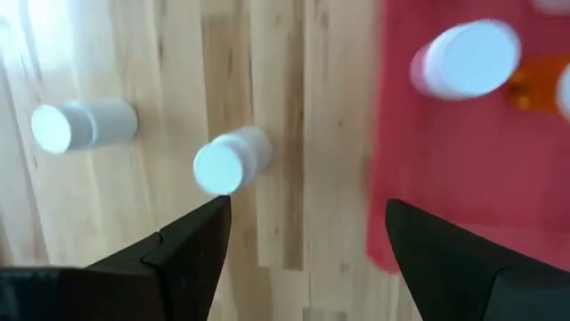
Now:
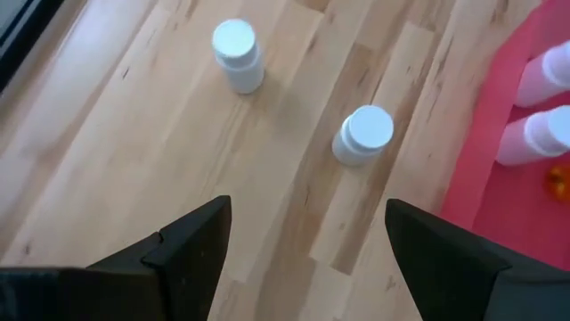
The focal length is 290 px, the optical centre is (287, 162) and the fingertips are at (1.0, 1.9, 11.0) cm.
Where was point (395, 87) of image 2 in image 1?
[271, 57]
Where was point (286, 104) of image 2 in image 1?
[170, 128]
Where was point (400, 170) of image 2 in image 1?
[312, 152]
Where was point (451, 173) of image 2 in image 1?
[372, 133]
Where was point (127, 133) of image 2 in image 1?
[71, 213]
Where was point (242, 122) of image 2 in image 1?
[145, 166]
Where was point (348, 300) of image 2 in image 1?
[309, 290]
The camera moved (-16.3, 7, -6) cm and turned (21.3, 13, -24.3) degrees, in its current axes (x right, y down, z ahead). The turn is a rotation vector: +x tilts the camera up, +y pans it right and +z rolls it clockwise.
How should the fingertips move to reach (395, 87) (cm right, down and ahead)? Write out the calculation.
Match in image 1: (271, 57)
Lens distortion: small
Corrected for the turn = (271, 57) rotated by (-21.3, -13, 24.3) degrees = (229, 154)
Shift in x = 229 − 395 = -166 px
Pixels from centre = 229 − 287 = -58 px
Depth = (focal length × move right − pixels from centre × move ahead) ÷ shift = (290 × (-16.3) − (-58) × (-6)) ÷ (-166) = (-4727 − 348) ÷ (-166) = -5075 ÷ (-166) = 30.6 cm
Right of the camera ≈ 11.6 cm
Down from the camera ≈ -8.0 cm
Offset = (right, down, depth) − fingertips = (11.6, -8.0, 30.6) − (1.0, 1.9, 11.0) = (10.6, -9.9, 19.6) cm
Would the fingertips close on that exact spot? no
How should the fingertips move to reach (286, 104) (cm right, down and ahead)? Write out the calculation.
Match in image 1: (170, 128)
Lens distortion: small
Corrected for the turn = (170, 128) rotated by (-21.3, -13, 24.3) degrees = (92, 170)
Shift in x = 92 − 286 = -194 px
Pixels from centre = 92 − 287 = -195 px
Depth = (focal length × move right − pixels from centre × move ahead) ÷ shift = (290 × (-16.3) − (-195) × (-6)) ÷ (-194) = (-4727 − 1170) ÷ (-194) = -5897 ÷ (-194) = 30.4 cm
Right of the camera = (x − centre x) × depth ÷ focal length = (286 − 287) × 30.4 ÷ 290 = -0.1 cm
Down from the camera = (y − centre y) × depth ÷ focal length = (104 − 162) × 30.4 ÷ 290 = -6.1 cm
Offset = (right, down, depth) − fingertips = (-0.1, -6.1, 30.4) − (1.0, 1.9, 11.0) = (-1.1, -8.0, 19.4) cm
Would the fingertips close on that exact spot? no
